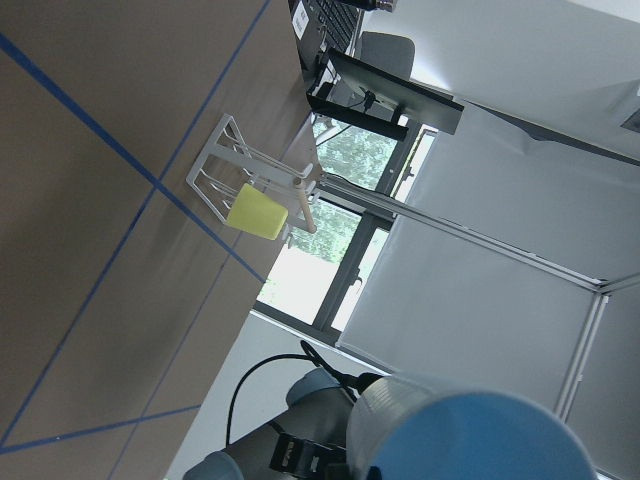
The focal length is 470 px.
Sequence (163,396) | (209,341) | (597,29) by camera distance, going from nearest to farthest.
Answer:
(163,396), (209,341), (597,29)

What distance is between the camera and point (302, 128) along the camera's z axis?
1.294 meters

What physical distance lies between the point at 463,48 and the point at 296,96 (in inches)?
70.46

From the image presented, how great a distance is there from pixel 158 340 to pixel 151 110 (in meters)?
0.545

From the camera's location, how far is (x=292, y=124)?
1191 mm

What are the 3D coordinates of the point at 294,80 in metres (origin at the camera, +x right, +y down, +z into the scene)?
(-0.060, -0.373, 1.068)

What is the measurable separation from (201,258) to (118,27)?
0.579 m

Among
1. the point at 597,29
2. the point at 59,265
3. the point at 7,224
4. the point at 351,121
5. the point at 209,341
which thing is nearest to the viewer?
the point at 7,224

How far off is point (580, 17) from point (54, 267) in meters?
2.303

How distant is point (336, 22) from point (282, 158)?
44.3 centimetres

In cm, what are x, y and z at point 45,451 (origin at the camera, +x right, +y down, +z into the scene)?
(-44.1, 33.5, 74.1)

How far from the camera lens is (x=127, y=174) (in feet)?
2.061

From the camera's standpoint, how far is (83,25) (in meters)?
0.454

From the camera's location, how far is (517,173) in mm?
2849

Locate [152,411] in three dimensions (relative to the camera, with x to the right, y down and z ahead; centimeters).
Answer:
(-41.7, 42.0, 115.5)

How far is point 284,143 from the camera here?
3.938 ft

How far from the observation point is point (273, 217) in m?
0.741

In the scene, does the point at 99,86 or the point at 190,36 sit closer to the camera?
the point at 99,86

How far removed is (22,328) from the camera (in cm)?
56.4

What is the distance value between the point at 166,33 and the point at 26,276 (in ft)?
1.100

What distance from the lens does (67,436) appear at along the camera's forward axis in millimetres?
788

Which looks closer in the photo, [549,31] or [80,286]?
[80,286]

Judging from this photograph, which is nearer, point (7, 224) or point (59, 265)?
point (7, 224)
